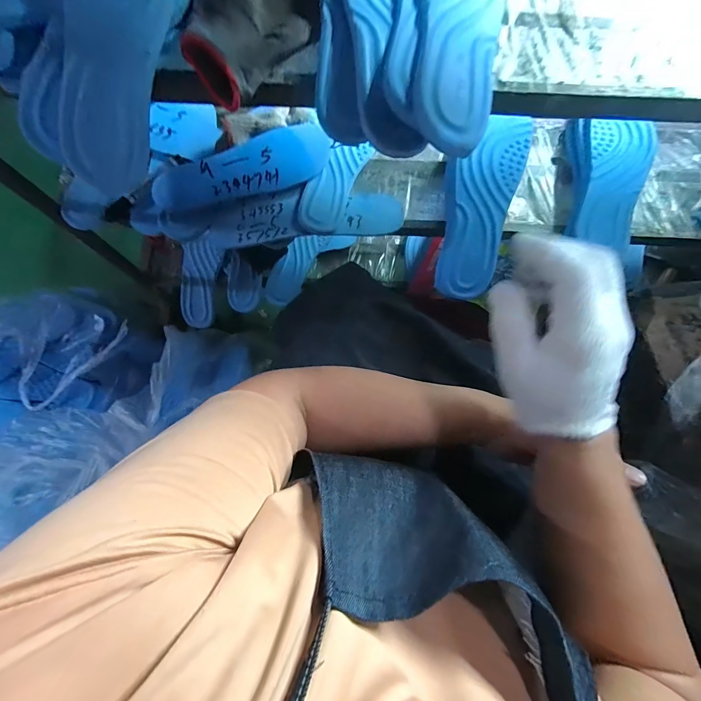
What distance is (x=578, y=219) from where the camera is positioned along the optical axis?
0.443 metres

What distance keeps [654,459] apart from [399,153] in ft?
1.529

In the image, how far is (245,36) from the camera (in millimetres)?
278

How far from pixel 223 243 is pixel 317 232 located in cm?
12.9

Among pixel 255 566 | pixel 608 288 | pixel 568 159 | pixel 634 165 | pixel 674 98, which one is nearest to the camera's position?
pixel 255 566

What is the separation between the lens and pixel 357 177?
48.1cm

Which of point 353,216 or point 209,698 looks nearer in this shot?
point 209,698

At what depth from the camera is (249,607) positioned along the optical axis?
0.529ft

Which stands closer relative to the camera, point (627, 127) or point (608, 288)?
point (608, 288)

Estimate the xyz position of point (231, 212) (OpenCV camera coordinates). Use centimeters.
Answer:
(-15.8, -18.3, 45.7)

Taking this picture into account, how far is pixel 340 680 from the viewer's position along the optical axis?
0.521 feet

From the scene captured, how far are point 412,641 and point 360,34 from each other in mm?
414

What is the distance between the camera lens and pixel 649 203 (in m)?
0.479

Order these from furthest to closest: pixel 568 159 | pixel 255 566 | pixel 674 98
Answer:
pixel 568 159 → pixel 674 98 → pixel 255 566

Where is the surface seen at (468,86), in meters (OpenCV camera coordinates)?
(0.090, -0.202, 0.264)

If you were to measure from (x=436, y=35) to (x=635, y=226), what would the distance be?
394 millimetres

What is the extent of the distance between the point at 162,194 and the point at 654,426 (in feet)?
2.258

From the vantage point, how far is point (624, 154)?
1.475ft

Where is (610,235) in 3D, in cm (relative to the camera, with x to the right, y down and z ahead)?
(31.5, -13.9, 41.7)

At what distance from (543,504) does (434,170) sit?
0.435 meters

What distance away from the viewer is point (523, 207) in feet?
1.563

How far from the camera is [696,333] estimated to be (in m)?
0.425

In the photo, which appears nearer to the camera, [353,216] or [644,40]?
[644,40]
